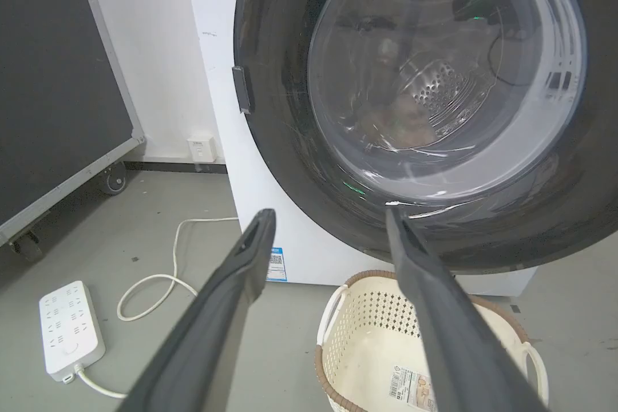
Prompt: The white power strip at x=70, y=327 — how wide is it in reality? Measure in centimeters.
Response: 11.0

Prompt: I'd like to know the distance between the white power strip at x=70, y=327 and the cream perforated laundry basket at x=370, y=342. Measure in centimeters.
Response: 63.4

